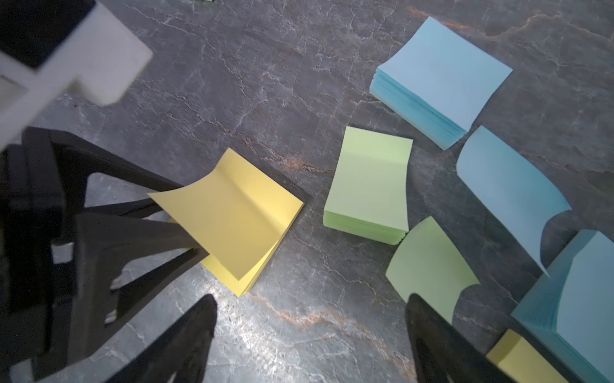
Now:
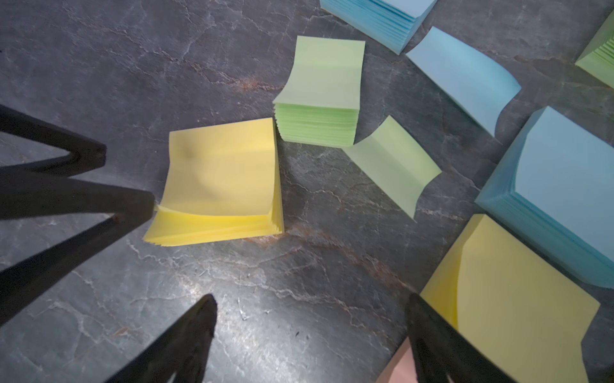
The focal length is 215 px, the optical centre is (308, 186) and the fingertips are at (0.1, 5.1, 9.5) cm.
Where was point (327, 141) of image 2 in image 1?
[368, 235]
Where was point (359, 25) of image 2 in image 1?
[406, 117]
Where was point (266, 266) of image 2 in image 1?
[301, 348]
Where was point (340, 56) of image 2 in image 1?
[387, 151]
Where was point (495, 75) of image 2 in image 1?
[544, 191]
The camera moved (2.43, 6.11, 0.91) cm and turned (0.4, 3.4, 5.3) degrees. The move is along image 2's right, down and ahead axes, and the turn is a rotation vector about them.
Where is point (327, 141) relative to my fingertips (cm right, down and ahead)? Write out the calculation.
Match in image 1: (368, 235)
Lens distortion: small
Without the rotation = (368, 235) rotated by (-0.4, -3.4, -5.3) degrees = (359, 231)
Parallax in y = 231 − 141 = 90 px
Pixels from centre = 231 − 186 = 45 px
Depth = (focal length × move down − pixels from centre × move ahead) / parallax = (215 × 6.11 − 45 × 0.91) / 90 = (1313.65 − 40.95) / 90 = 1272.7 / 90 = 14.1 cm
Right of the camera ≈ 1.3 cm
Down from the camera ≈ -2.8 cm
Offset = (right, down, depth) − fingertips = (1.3, -2.8, 14.1) − (0.1, 5.1, 9.5) = (1.2, -7.9, 4.6) cm
Between the fingers? no
